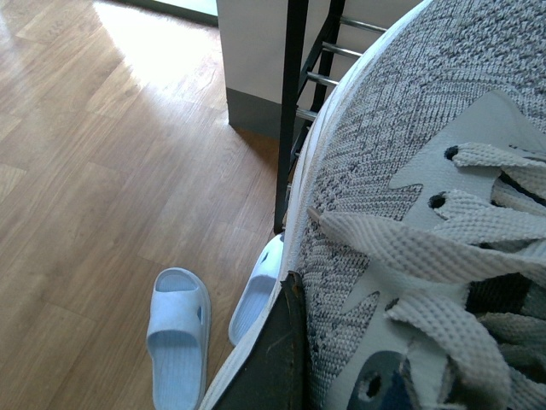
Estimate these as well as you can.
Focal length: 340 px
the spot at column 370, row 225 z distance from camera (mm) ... 74
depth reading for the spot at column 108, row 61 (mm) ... 1027
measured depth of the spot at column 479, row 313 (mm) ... 71
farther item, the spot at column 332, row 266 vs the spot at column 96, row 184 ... spot at column 96, row 184
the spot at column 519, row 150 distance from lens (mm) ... 75
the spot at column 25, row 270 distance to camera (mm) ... 722
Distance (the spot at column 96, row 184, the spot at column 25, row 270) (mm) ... 241
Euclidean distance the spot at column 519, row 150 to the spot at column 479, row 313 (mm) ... 37
